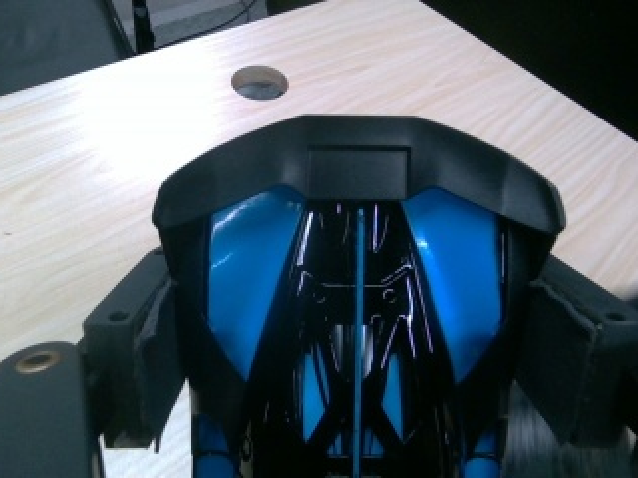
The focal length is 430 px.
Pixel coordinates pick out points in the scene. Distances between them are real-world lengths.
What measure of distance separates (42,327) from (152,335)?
203mm

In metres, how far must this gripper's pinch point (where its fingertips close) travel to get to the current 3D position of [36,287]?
0.209

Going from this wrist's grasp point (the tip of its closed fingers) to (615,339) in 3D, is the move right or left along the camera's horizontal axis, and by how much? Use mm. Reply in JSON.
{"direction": "right", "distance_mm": 36}

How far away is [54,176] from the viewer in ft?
0.934

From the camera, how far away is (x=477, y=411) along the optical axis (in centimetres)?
7.9

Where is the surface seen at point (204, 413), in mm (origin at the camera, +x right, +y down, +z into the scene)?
(-22, 33, 81)

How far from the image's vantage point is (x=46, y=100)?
1.061 feet

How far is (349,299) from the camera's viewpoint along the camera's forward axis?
7.6 centimetres

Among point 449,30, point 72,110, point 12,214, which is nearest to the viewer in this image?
point 12,214

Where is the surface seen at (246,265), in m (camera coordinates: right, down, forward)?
(-0.013, 0.005, 0.075)

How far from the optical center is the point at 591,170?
0.375m

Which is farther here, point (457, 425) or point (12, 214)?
point (12, 214)

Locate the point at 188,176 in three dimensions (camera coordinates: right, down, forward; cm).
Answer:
(-2.2, -1.0, 7.1)

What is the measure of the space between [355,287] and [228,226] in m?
0.024

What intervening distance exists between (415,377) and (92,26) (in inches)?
34.55

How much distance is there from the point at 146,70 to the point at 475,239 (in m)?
0.364

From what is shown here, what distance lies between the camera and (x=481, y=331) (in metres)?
0.077

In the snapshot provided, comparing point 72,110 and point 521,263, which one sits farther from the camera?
point 72,110

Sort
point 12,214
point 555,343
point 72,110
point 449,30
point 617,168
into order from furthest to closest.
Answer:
point 449,30 > point 617,168 > point 72,110 > point 12,214 > point 555,343

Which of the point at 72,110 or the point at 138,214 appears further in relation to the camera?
the point at 72,110

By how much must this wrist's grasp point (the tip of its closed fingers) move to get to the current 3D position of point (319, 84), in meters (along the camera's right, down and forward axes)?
(-0.004, -0.145, 0.270)

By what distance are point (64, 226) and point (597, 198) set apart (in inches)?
15.54

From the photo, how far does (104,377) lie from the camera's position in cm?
6.6

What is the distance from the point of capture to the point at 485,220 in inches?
2.87

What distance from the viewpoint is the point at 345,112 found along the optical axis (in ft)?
1.204

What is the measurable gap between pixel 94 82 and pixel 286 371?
353mm

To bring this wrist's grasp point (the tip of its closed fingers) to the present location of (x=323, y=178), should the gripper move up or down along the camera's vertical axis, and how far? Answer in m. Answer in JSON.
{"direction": "up", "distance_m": 0.017}
